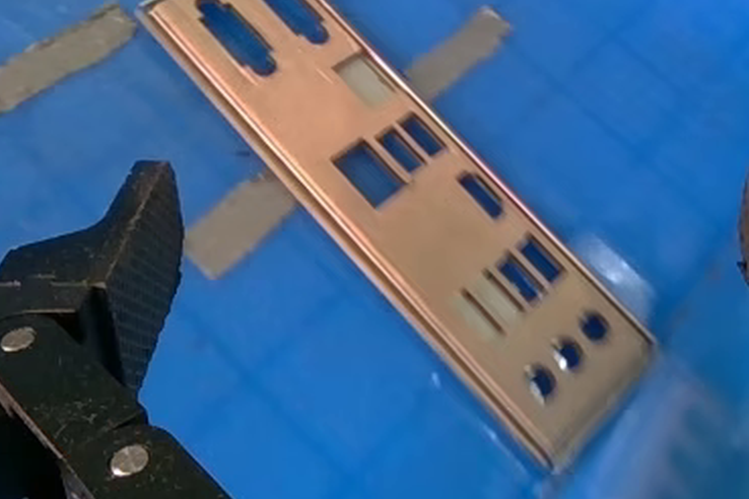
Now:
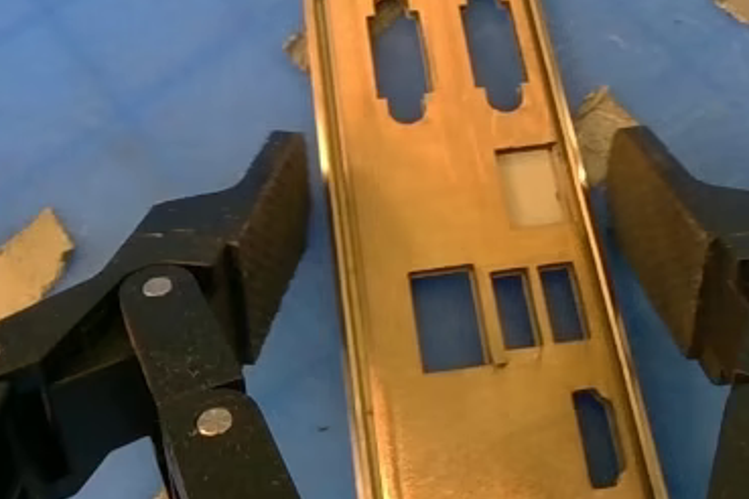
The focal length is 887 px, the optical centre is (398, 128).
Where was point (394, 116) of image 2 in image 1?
moved
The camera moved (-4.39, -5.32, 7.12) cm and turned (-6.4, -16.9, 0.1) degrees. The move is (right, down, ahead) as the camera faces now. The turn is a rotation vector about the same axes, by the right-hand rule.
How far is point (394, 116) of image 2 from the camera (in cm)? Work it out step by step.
Same point in image 1: it moved, so can't triangulate
Estimated depth ≈ 17.1 cm
